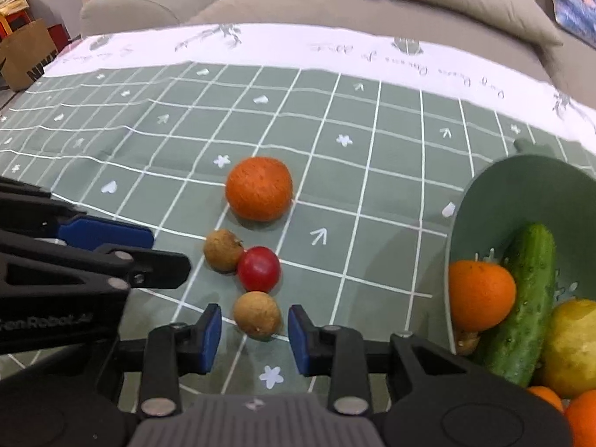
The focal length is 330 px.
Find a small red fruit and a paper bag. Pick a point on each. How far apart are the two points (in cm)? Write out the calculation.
Small red fruit: pixel (259, 266), depth ≈ 19.6 cm
Paper bag: pixel (23, 55), depth ≈ 127.5 cm
Gap across the image ≈ 165.6 cm
Depth gap = 127.5 - 19.6 = 107.9 cm
Straight-line distance = √(gap across the image² + depth gap²) = √(165.6² + 107.9²) = 197.7 cm
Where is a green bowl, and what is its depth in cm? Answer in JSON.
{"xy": [526, 187], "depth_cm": 15.3}
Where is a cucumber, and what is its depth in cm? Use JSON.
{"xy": [509, 349], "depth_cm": 12.0}
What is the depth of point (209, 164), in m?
0.278
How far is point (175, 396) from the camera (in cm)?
6.0
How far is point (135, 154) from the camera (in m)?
0.301
